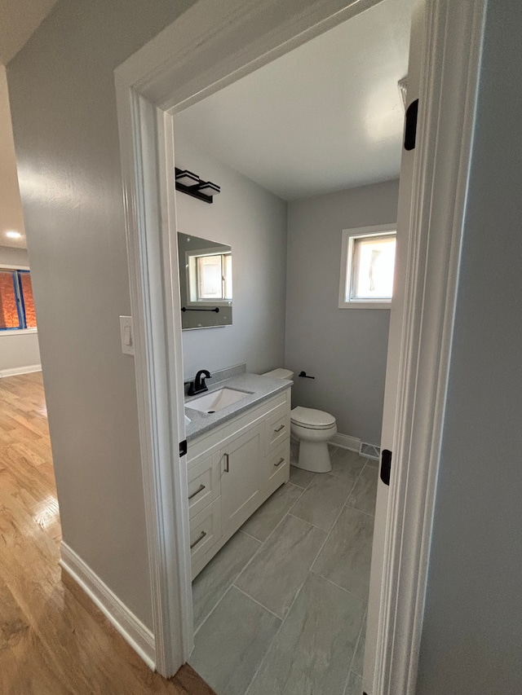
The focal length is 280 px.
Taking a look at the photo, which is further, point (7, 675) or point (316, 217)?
point (316, 217)

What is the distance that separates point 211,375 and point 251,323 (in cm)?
66

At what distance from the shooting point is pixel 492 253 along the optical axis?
16.6 inches

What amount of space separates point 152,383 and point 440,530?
2.64 feet

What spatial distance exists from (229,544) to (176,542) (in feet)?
2.71

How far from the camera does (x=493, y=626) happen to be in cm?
48

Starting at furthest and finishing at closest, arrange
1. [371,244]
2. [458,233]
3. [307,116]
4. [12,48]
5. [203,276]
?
1. [371,244]
2. [203,276]
3. [307,116]
4. [12,48]
5. [458,233]

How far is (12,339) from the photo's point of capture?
5332 millimetres

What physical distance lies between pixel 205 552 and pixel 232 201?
2.35 metres

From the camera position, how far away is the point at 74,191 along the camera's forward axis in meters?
0.99

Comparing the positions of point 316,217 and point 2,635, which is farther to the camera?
point 316,217

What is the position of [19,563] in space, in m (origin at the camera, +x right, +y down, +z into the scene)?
(-1.33, 1.19, 1.53)

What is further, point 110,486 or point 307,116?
point 307,116

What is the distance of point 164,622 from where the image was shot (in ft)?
3.38

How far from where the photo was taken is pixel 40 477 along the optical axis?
2.26m

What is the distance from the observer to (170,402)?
94 centimetres

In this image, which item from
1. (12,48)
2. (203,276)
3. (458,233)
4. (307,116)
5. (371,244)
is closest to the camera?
(458,233)

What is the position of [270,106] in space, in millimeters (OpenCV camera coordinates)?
(49, -1253, 1447)

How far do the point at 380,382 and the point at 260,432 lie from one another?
4.29ft

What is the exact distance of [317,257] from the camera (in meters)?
2.70

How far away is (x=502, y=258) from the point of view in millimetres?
416

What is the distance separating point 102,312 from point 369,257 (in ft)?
7.67

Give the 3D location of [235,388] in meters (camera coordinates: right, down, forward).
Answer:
(-0.19, 0.30, 2.06)
